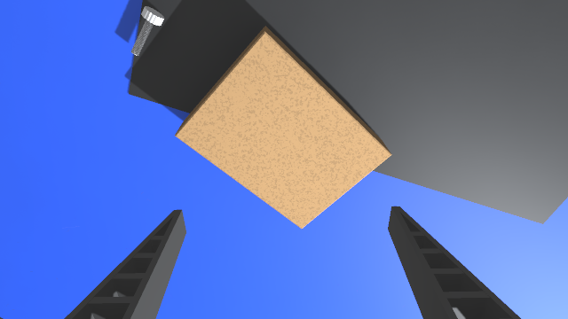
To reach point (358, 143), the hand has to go right.
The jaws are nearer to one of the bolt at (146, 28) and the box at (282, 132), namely the box.
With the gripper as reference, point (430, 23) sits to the right.
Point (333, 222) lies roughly 156 millimetres from the fingertips.
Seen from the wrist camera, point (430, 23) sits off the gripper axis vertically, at 63 millimetres up.
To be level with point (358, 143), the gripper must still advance 89 millimetres.
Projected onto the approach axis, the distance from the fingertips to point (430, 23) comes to 116 millimetres.
